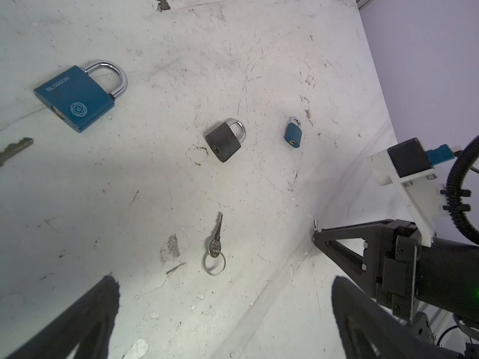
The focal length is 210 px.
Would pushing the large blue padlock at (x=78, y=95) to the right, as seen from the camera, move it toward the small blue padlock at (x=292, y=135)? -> yes
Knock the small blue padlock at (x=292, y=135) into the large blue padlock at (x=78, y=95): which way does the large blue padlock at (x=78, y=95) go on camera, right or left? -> left
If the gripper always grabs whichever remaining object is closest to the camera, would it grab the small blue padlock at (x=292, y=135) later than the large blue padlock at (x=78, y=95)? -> yes
